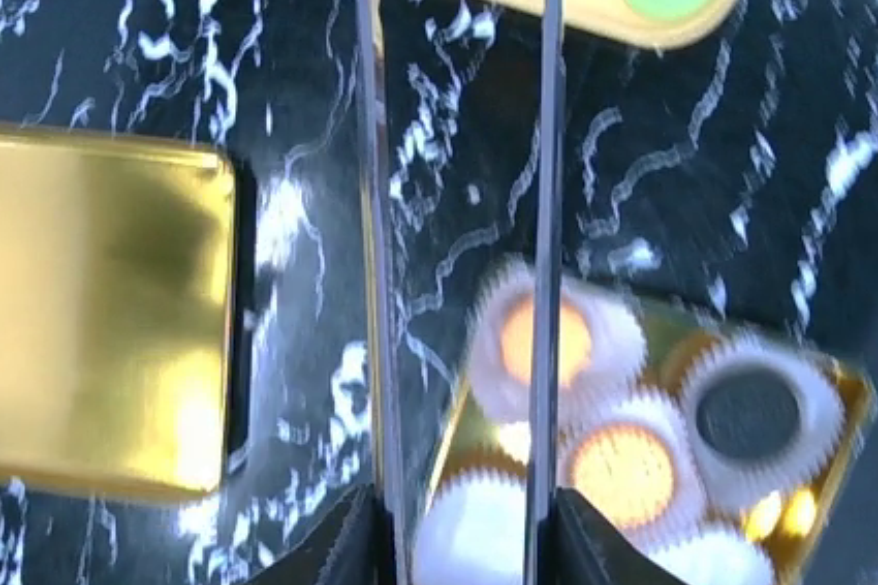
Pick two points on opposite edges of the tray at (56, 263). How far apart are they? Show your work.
Physical span ≈ 18.2 cm
Edges: (38, 487), (63, 130)
Span in the image = sqrt((63 - 38)^2 + (487 - 130)^2) = 358 px
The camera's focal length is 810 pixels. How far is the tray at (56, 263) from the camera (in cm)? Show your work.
Distance = focal length * physical span / span in the image = 810 * 18.2 / 358 = 41.2 cm
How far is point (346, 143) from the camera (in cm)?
37.7
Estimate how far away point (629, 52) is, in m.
0.359
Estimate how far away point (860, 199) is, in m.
0.365
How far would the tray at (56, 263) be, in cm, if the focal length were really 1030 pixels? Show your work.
Distance = focal length * physical span / span in the image = 1030 * 18.2 / 358 = 52.4 cm
